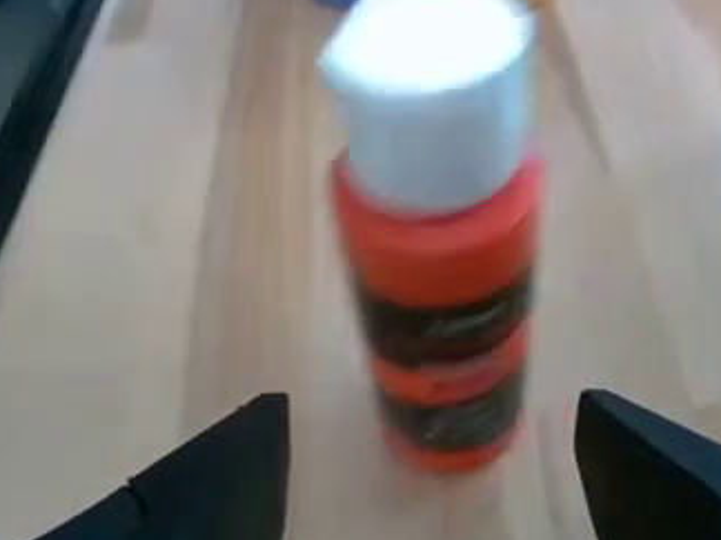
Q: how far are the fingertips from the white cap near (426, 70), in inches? 2.0in
